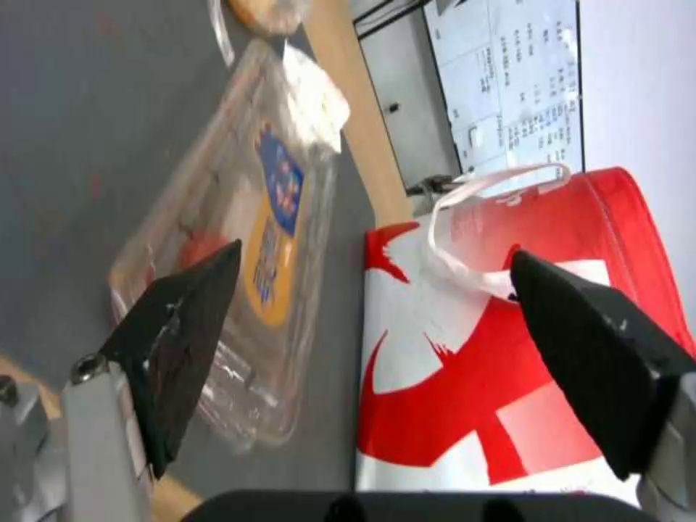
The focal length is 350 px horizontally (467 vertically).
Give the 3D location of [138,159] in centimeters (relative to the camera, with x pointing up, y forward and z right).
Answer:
(4.1, 18.5, -11.1)

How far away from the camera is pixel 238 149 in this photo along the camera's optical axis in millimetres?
262

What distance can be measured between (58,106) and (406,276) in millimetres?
316

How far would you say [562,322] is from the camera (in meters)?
0.098

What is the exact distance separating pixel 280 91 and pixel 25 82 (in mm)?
200

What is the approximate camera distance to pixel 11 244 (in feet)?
0.426

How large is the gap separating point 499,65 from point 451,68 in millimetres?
386

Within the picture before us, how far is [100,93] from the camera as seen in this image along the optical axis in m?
0.171

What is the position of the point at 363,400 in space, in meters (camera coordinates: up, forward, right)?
(-0.107, 0.364, 0.017)

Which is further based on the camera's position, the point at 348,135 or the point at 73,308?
the point at 348,135

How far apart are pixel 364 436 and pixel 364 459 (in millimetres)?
16

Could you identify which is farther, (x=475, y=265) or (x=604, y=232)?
(x=475, y=265)

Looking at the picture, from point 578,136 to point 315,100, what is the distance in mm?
3491

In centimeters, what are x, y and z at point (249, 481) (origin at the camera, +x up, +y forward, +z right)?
(-10.2, 21.6, -6.1)

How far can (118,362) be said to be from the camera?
76mm

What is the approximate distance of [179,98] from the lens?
220 millimetres

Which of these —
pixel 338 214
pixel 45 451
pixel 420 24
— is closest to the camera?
pixel 45 451

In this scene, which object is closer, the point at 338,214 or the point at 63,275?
the point at 63,275

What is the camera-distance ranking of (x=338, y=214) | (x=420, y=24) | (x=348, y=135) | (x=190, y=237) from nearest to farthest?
(x=190, y=237), (x=338, y=214), (x=348, y=135), (x=420, y=24)

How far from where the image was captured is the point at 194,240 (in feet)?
0.691

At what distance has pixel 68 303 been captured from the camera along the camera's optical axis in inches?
5.65

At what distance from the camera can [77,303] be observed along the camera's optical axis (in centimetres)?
14.6

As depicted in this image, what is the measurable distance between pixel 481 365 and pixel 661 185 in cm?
370.3
